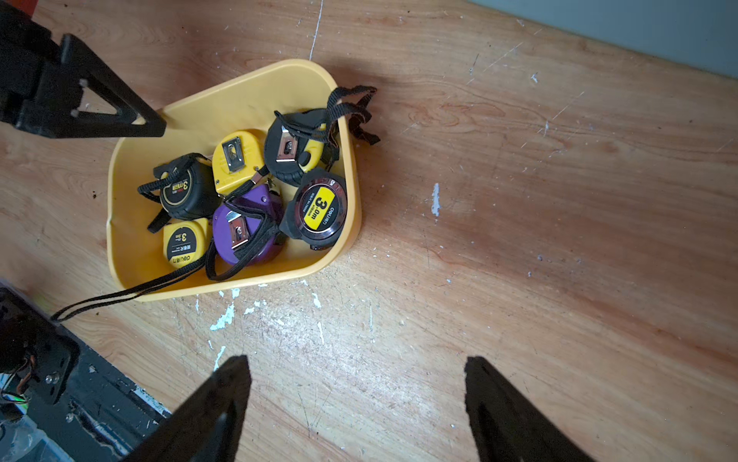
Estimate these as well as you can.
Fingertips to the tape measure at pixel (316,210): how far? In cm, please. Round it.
Roughly 13cm

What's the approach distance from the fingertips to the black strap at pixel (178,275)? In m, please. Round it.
Roughly 0.13m

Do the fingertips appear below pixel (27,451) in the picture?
No

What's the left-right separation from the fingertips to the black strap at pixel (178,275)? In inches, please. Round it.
Left by 7in

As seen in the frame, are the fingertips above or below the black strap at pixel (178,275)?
Below

